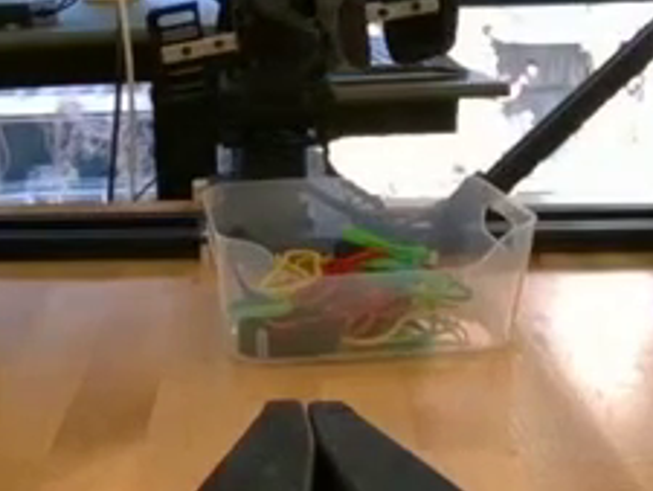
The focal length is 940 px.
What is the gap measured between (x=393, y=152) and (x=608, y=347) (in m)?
0.623

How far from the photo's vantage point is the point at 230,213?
2.198 ft

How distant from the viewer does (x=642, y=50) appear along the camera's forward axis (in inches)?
29.01

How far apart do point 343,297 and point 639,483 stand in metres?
0.193

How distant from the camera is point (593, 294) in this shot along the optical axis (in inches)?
27.65

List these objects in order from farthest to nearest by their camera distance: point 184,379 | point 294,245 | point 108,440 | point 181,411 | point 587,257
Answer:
1. point 587,257
2. point 294,245
3. point 184,379
4. point 181,411
5. point 108,440

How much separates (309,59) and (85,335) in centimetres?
23.3

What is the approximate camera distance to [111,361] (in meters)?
0.574

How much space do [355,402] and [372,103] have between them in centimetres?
68.1

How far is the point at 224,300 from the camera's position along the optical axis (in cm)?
56.0

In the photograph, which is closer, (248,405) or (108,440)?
(108,440)

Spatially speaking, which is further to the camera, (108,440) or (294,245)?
(294,245)

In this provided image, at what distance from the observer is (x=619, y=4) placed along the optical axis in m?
3.303

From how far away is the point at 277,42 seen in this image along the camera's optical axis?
56.5cm

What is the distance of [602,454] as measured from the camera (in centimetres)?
48.4

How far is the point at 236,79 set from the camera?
22.94 inches

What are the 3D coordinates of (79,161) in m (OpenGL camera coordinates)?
(-0.859, 0.291, -3.193)

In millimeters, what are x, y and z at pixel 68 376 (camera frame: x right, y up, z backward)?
(-158, -79, -555)

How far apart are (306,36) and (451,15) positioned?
0.103 meters

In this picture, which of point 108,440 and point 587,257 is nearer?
point 108,440

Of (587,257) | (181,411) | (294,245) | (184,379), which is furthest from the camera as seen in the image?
(587,257)

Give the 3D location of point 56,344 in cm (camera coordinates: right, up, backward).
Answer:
(-17.7, -6.5, -59.7)

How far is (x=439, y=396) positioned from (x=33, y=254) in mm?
383
